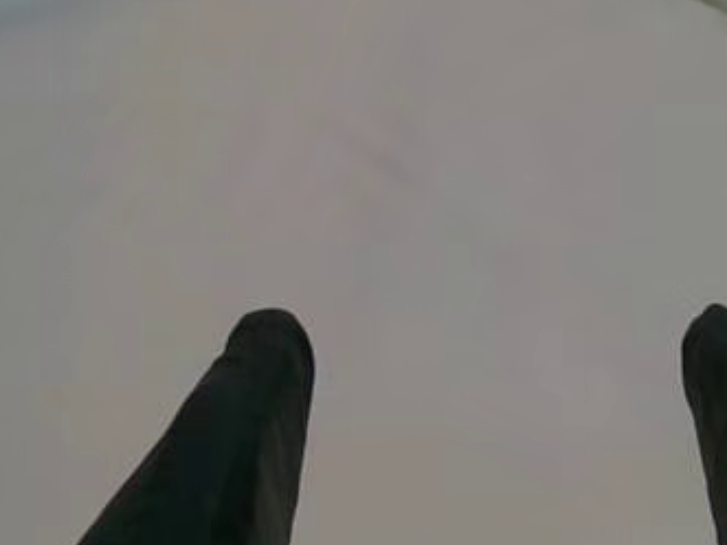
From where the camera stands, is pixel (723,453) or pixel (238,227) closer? Pixel (723,453).
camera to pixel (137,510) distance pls About 7.3 cm.
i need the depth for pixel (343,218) About 58.9 cm.
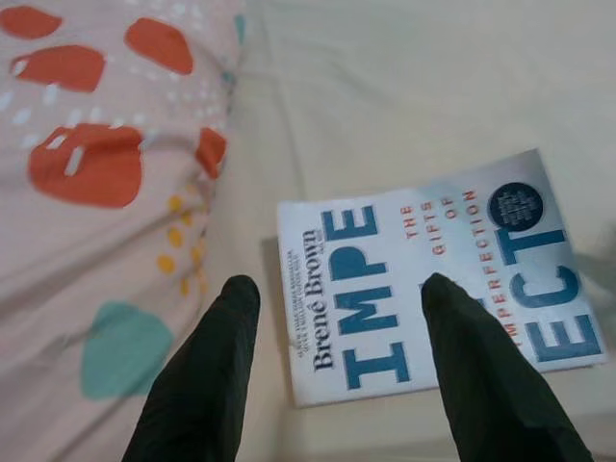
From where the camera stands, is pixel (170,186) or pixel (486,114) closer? Pixel (170,186).
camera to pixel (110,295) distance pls About 20.5 cm.
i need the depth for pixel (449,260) About 27.1 cm.
